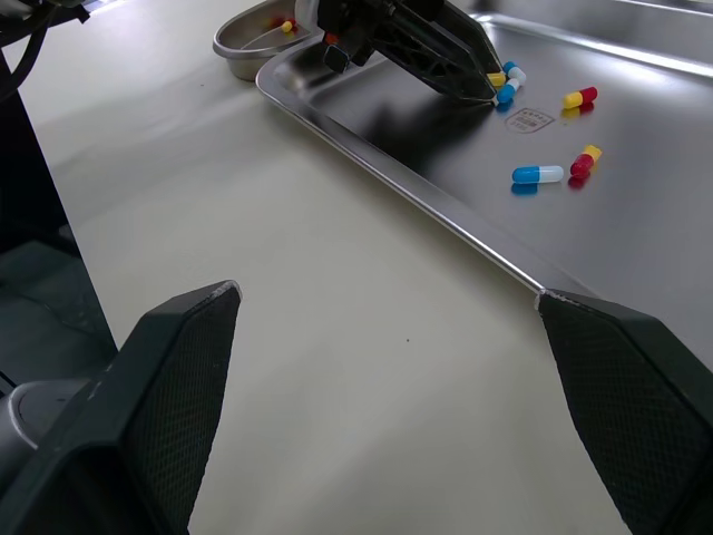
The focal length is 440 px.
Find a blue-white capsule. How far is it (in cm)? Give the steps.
Position in the image: (536, 173)
Edge pixels: (513, 174), (563, 174)
Apparent span = 563 - 513 = 50 px
Actual span ≈ 2.2 cm
Distance from the camera = focal length * actual span / apparent span = 440 * 2.2 / 50 = 19.4 cm
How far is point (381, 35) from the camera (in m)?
0.236
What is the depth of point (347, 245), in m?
0.197
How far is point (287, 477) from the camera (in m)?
0.130
